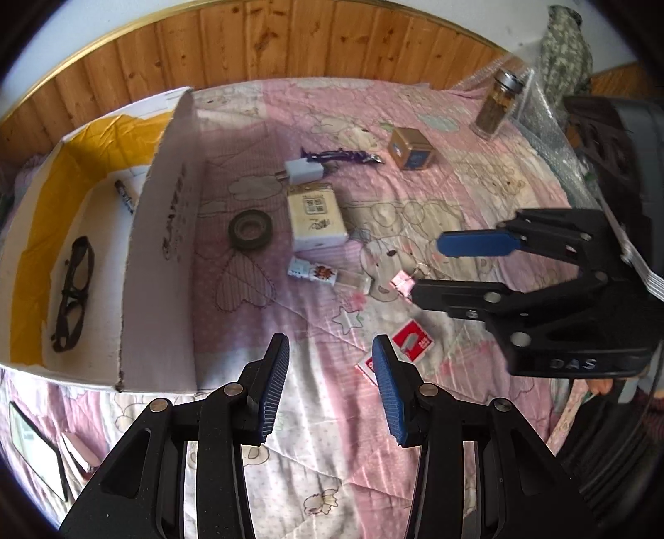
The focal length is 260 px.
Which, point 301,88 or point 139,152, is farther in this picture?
point 301,88

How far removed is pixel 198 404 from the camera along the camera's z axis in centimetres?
7.1

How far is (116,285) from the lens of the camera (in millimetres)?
216

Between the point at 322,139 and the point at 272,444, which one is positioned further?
the point at 322,139

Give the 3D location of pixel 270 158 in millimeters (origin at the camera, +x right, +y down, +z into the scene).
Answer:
(-79, -159, 319)

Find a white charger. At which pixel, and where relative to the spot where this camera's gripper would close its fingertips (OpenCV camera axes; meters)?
(301, 172), offset (-0.032, -0.157, 0.159)

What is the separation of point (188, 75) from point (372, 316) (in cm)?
58.6

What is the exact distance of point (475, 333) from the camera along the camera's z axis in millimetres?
242

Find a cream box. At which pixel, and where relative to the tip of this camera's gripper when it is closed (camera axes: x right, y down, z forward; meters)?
(316, 218), offset (-0.011, -0.091, 0.122)

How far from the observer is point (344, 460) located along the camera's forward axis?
0.18 metres

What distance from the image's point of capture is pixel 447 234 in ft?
0.52

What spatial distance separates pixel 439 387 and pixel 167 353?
0.17 meters

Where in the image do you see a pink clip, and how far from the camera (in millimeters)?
(403, 282), 253 millimeters

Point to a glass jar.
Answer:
[496, 104]

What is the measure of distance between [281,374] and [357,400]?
13.1 cm

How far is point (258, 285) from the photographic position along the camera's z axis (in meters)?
0.24

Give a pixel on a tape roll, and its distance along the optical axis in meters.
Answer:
(250,230), 0.263 meters

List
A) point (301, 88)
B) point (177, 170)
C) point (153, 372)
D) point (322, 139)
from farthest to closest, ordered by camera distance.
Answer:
1. point (301, 88)
2. point (322, 139)
3. point (177, 170)
4. point (153, 372)

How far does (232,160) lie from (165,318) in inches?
9.71

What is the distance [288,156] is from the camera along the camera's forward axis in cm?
32.3

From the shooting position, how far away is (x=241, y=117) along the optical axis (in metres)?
0.36

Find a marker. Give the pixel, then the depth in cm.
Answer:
[125, 197], 25.3 cm

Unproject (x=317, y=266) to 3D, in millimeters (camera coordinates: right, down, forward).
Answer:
(-10, -8, 248)
